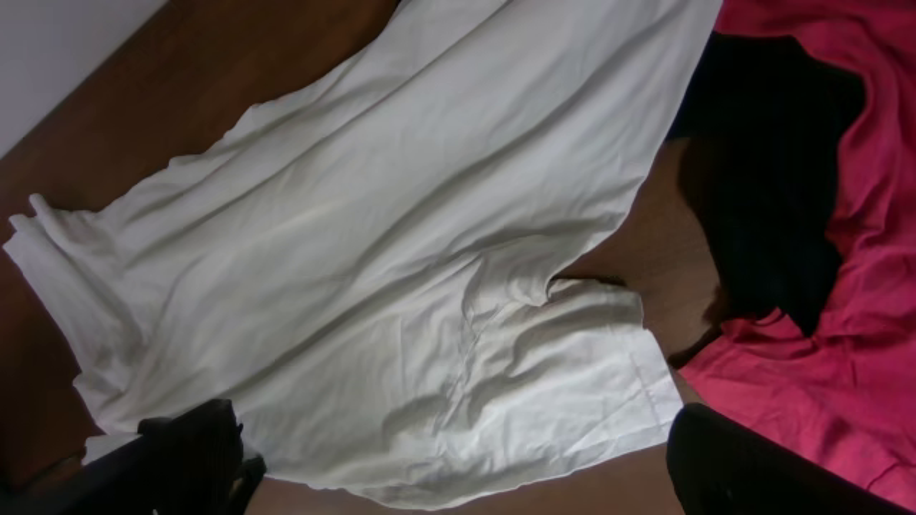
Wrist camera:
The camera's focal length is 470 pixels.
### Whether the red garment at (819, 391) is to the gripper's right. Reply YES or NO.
YES.

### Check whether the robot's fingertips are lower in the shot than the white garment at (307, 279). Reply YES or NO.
YES.

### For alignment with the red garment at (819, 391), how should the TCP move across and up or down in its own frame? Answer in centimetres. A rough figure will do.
24 cm to the right, 14 cm down.

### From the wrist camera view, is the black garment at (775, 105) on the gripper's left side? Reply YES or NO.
NO.

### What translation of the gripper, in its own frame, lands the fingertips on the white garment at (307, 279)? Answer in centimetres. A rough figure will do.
13 cm to the left, 12 cm down, 30 cm forward.

